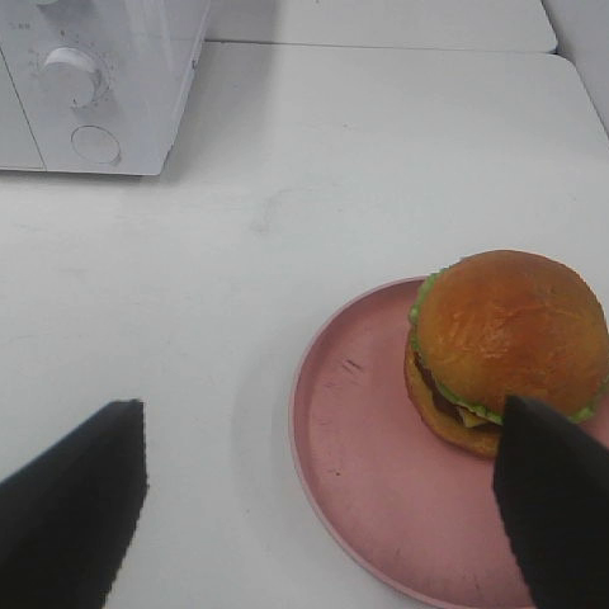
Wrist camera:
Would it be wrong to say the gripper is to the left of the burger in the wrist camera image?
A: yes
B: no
B: no
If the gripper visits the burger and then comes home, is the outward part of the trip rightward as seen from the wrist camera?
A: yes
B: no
A: yes
